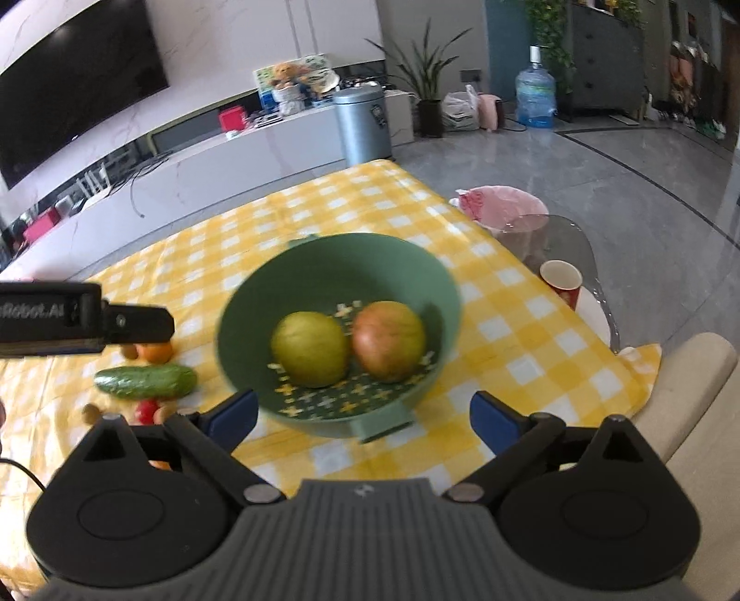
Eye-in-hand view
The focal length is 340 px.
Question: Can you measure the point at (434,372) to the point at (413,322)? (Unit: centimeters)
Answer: 7.3 centimeters

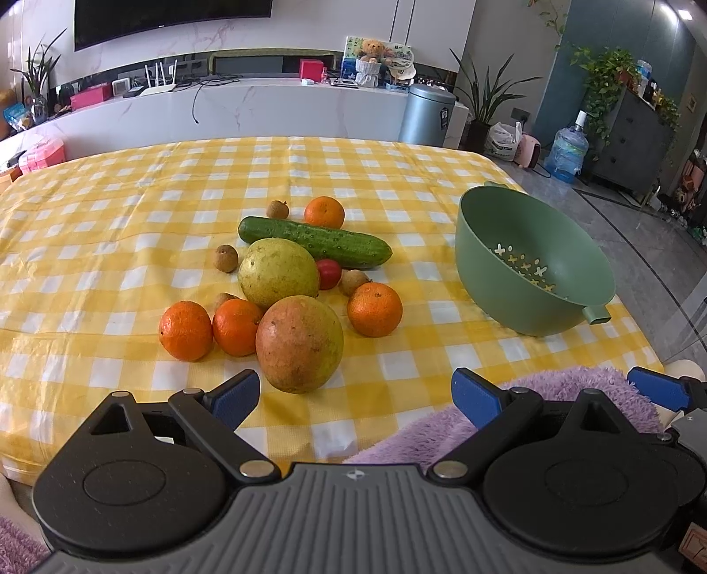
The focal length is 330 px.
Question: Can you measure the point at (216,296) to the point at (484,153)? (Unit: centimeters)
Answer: 216.4 centimeters

